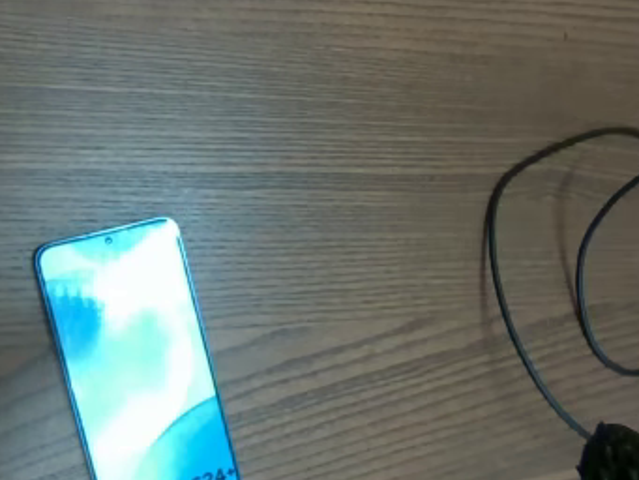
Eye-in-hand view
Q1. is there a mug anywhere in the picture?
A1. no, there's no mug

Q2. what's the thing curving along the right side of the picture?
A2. a black cable

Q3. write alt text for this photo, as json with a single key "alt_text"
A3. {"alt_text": "a phone with a bright blue and white screen and a looped black cable on a brown wood-grain surface"}

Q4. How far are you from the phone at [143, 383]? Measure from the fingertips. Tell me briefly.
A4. Distance is 23.2 cm.

